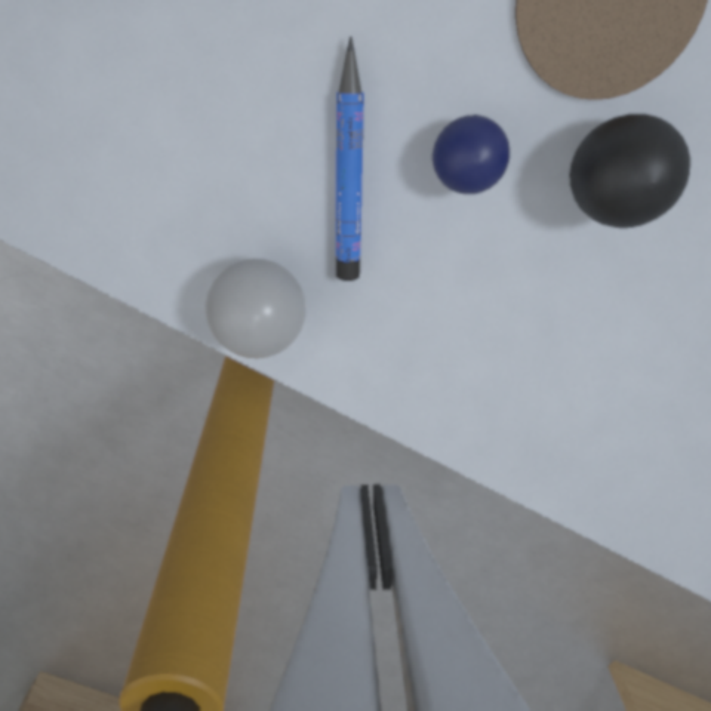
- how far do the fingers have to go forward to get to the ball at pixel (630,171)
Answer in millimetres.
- It's 192 millimetres.
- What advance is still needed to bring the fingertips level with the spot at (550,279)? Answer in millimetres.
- 250 millimetres forward.
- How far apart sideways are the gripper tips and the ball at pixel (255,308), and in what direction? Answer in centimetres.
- Close to 4.5 centimetres left.
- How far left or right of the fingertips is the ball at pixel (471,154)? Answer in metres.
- Roughly 0.064 metres right for the ball at pixel (471,154).
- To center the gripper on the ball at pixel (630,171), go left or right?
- Right.
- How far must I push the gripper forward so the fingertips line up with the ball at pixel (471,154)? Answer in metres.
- 0.208 metres.
